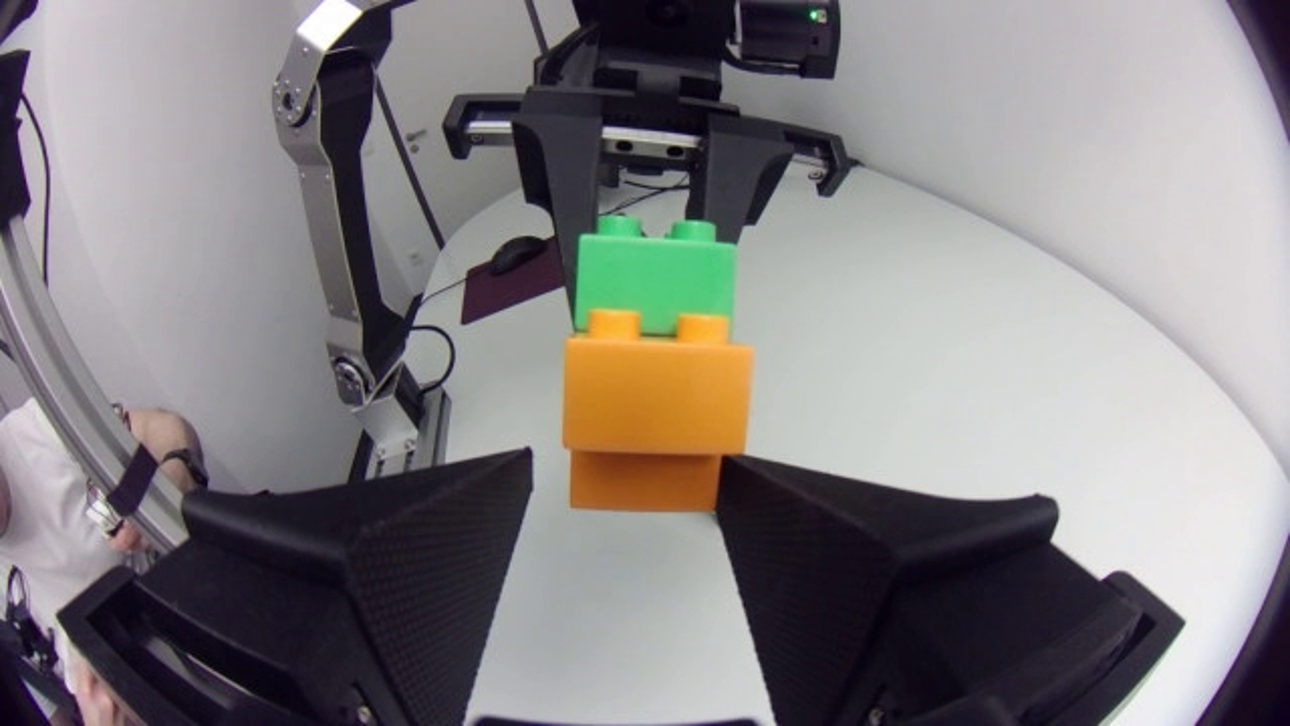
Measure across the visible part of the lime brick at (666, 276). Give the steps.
True size ~ 3.3 cm
Edge pixels: (576, 271), (733, 280)
Size in pixels = sqrt((733 - 576)**2 + (280 - 271)**2) = 157 px
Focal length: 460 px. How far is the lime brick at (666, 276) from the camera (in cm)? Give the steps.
Depth = focal length * true size / size in pixels = 460 * 3.3 / 157 = 9.7 cm
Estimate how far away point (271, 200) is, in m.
1.485
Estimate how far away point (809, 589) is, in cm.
6.5
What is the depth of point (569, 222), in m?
0.135
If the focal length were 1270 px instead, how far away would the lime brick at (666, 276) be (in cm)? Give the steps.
Depth = focal length * true size / size in pixels = 1270 * 3.3 / 157 = 26.7 cm
